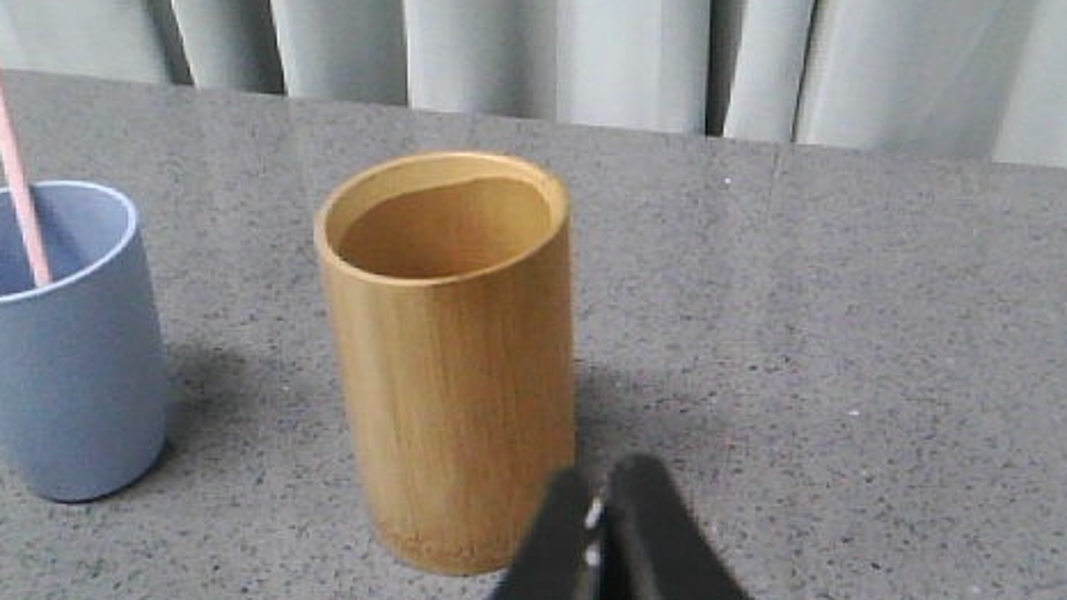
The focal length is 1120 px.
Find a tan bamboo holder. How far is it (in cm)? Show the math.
Location: (447, 243)
Endpoints: (440, 154), (449, 570)
Size in pixels = √((449 - 440)² + (570 - 154)²) = 416 px
True size ≈ 14.5 cm
Distance from the camera = focal length · true size / size in pixels = 1120 · 14.5 / 416 = 39.0 cm
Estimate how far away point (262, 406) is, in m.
0.477
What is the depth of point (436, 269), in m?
0.408
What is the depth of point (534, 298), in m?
0.346
